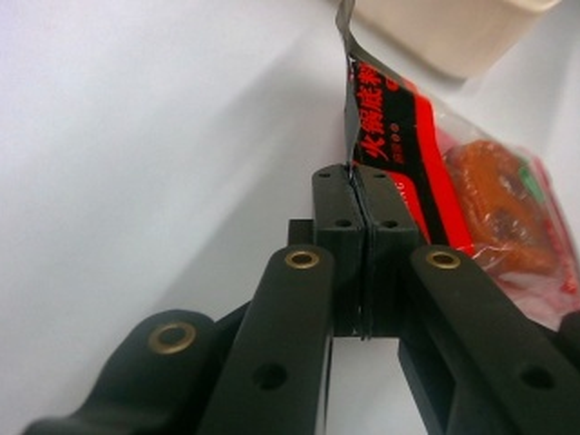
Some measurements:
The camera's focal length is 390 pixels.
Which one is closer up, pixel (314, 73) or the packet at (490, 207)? The packet at (490, 207).
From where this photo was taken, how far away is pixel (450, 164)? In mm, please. Approximately 137 millimetres.
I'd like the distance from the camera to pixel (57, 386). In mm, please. Approximately 103 millimetres.
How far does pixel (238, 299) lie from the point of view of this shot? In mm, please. Approximately 125 millimetres.
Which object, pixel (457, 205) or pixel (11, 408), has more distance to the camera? Pixel (457, 205).
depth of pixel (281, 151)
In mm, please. Approximately 156 millimetres.
